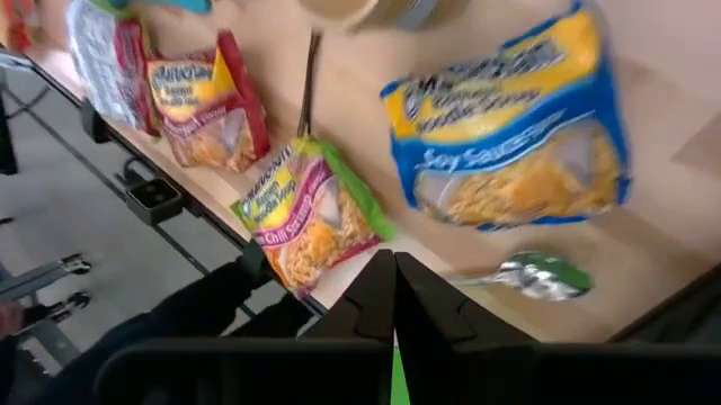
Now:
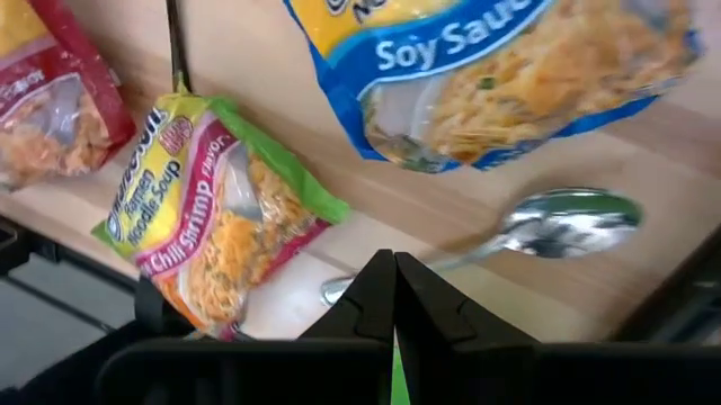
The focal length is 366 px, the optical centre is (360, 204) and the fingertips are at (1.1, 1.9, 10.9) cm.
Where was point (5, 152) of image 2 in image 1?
[195, 151]
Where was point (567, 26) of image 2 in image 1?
[532, 169]
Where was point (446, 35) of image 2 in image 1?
[467, 154]
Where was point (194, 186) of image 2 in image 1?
[302, 197]
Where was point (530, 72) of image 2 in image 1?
[510, 187]
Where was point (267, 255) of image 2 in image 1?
[339, 251]
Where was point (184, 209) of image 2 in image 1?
[293, 210]
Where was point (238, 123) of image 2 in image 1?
[336, 163]
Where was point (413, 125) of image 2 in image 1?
[439, 200]
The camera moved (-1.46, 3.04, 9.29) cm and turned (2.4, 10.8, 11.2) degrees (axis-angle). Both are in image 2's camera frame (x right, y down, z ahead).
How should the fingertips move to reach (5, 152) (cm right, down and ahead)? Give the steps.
In image 1: (195, 151)
Lens distortion: small
With the camera's turn undone = (195, 151) rotated by (-2.4, -10.8, -11.2) degrees = (97, 205)
Parallax in x = 97 − 5 = 92 px
Pixels from centre = 97 − 360 = -263 px
Depth = (focal length × move right − pixels from centre × move ahead) ÷ parallax = (366 × (-1.46) − (-263) × 9.29) ÷ 92 = (-534.36 − (-2443.27)) ÷ 92 = 1908.91 ÷ 92 = 20.7 cm
Right of the camera ≈ -20.3 cm
Down from the camera ≈ -3.0 cm
Offset = (right, down, depth) − fingertips = (-20.3, -3.0, 20.7) − (1.1, 1.9, 10.9) = (-21.4, -4.9, 9.8) cm
Between the fingers? no
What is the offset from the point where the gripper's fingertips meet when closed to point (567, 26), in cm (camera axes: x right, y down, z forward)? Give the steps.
In image 1: (532, 169)
Lens distortion: small
With the camera's turn undone = (532, 169) rotated by (-2.4, -10.8, -11.2) degrees = (446, 162)
Parallax in y = 162 − 26 = 136 px
Pixels from centre = 162 − 204 = -42 px
Depth = (focal length × move down − pixels from centre × move ahead) ÷ parallax = (366 × 3.04 − (-42) × 9.29) ÷ 136 = (1112.64 − (-390.18)) ÷ 136 = 1502.82 ÷ 136 = 11.1 cm
Right of the camera = (x − centre x) × depth ÷ focal length = (567 − 360) × 11.1 ÷ 366 = 6.3 cm
Down from the camera = (y − centre y) × depth ÷ focal length = (26 − 204) × 11.1 ÷ 366 = -5.4 cm
Offset = (right, down, depth) − fingertips = (6.3, -5.4, 11.1) − (1.1, 1.9, 10.9) = (5.2, -7.3, 0.2) cm
Between the fingers? no
